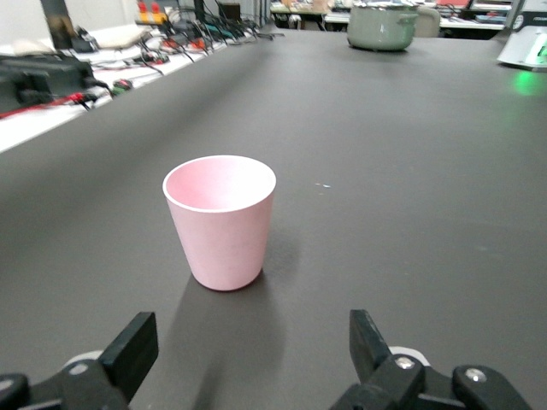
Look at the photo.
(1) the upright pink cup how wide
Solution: Around 68 mm across.
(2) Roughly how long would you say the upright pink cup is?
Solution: About 101 mm, I think.
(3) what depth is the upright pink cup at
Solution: Roughly 202 mm.
